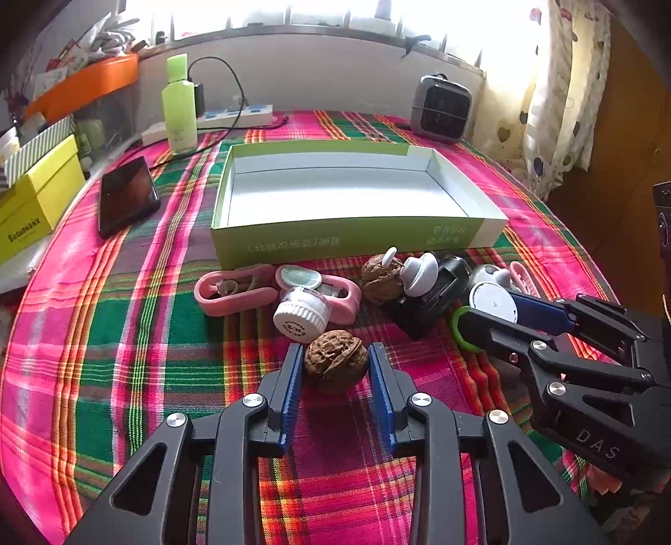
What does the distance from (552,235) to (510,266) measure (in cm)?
18.9

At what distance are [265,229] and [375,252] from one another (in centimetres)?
8.1

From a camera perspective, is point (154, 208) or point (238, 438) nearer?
point (238, 438)

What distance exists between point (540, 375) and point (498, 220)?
6.26 inches

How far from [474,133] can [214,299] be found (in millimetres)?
849

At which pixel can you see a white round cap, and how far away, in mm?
[300, 312], 121 mm

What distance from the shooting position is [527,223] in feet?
0.871

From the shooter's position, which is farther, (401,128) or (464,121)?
(401,128)

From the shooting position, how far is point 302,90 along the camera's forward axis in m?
0.489

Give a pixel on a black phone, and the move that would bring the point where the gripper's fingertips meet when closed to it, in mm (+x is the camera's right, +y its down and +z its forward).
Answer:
[126,195], offset (-231, -134, 72)

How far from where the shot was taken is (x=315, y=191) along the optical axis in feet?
0.772

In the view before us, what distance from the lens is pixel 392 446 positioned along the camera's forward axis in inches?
2.54

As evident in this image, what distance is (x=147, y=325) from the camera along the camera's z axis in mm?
131

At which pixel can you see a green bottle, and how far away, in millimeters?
(180,105), 239 millimeters

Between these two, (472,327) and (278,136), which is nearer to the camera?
(472,327)

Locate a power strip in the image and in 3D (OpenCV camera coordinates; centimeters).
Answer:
[230, 115], at (-18.1, -29.4, 35.0)

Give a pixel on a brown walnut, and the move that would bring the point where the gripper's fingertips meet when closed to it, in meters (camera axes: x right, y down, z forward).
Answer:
(335, 364), offset (0.000, -0.001, -0.026)

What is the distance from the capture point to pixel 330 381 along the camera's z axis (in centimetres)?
10.7

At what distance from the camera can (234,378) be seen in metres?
0.121

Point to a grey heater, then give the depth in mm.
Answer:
[440, 107], 371 mm

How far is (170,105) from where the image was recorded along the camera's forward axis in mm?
232

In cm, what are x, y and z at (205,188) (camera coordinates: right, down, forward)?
(-13.3, -9.9, 22.8)

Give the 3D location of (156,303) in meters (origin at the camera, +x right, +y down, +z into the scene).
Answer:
(-0.119, 0.012, 0.142)
